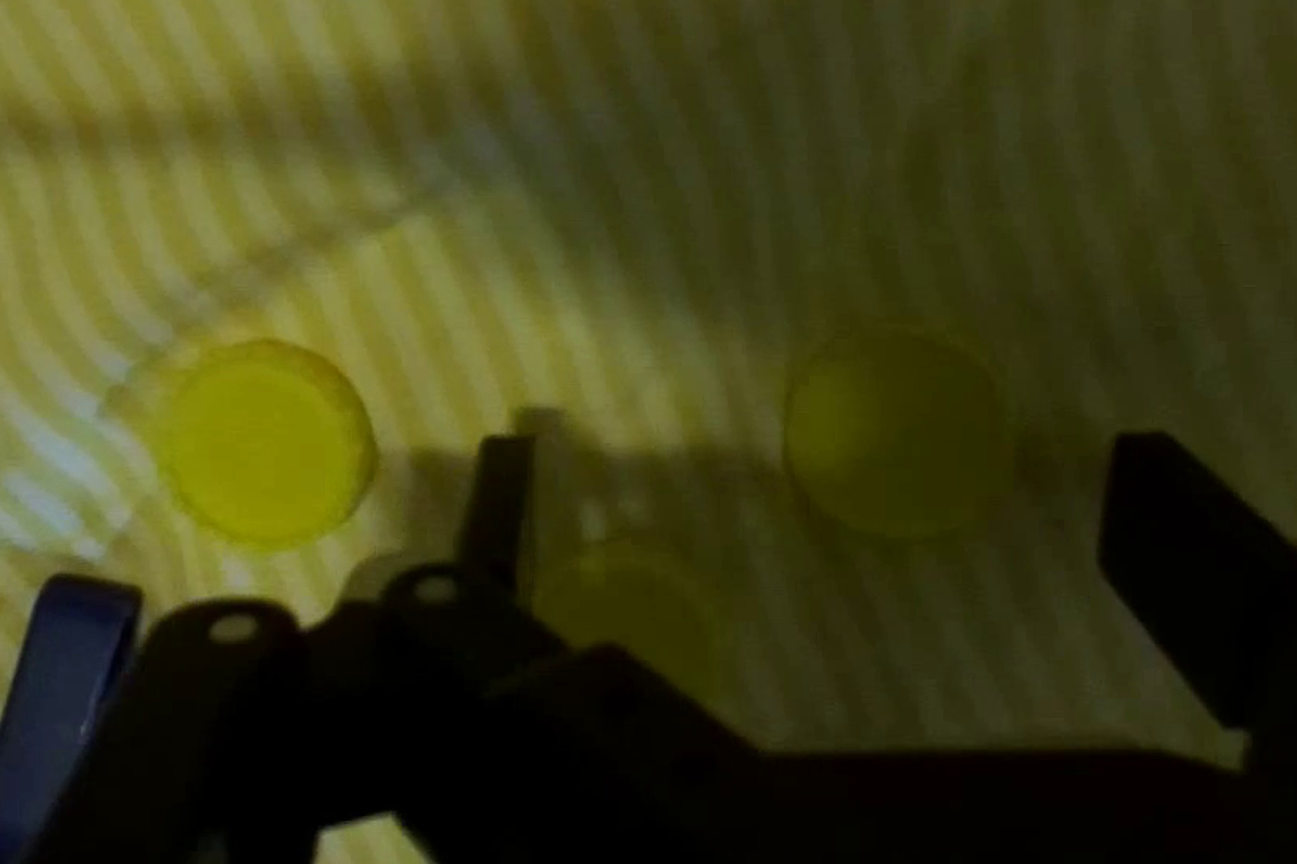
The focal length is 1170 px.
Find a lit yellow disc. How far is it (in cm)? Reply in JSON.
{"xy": [266, 445], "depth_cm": 17.5}
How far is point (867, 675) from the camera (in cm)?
17.6
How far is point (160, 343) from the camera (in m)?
0.172
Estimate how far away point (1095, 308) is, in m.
0.158
